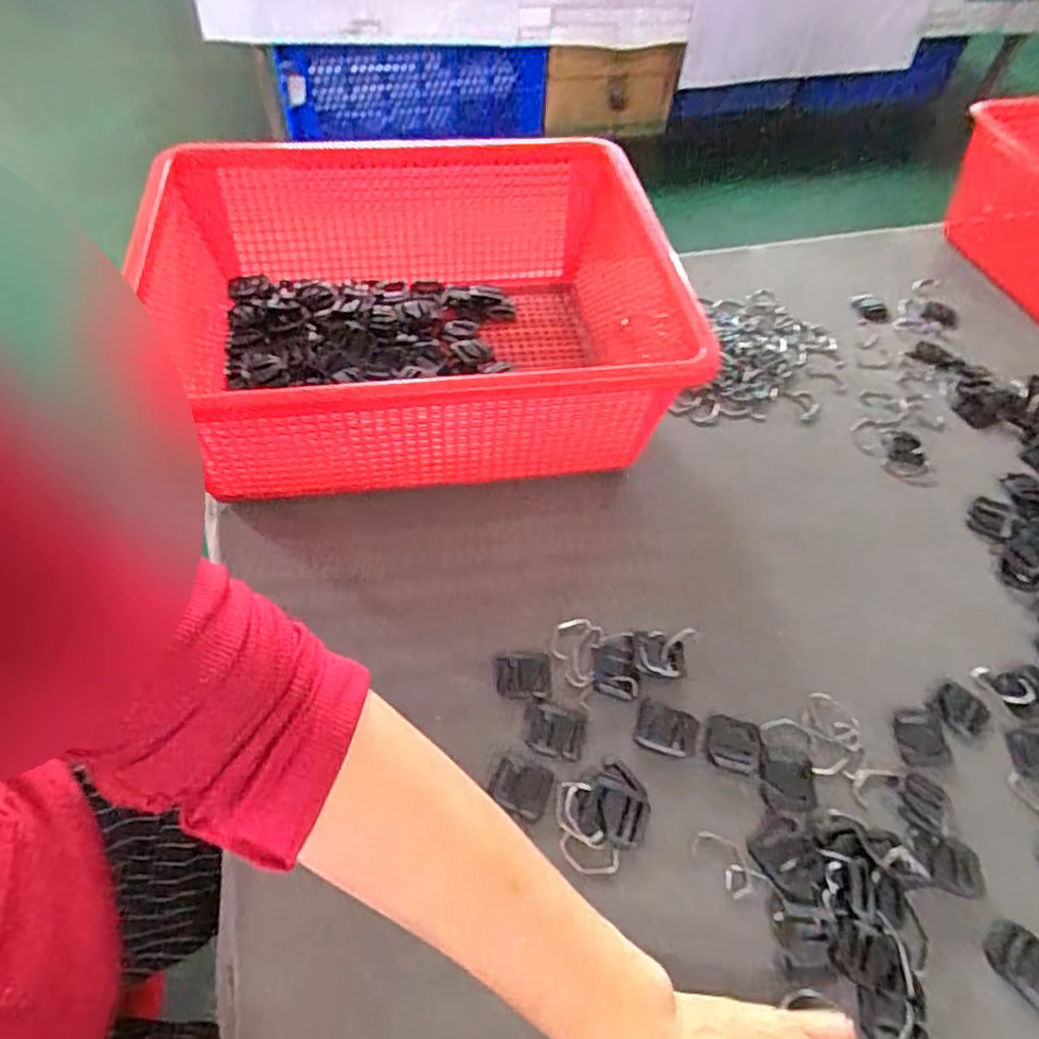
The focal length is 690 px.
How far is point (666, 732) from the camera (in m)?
0.418
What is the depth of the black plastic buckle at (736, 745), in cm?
41.8
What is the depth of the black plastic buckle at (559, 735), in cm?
41.8
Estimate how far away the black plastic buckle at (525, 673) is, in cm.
43.7
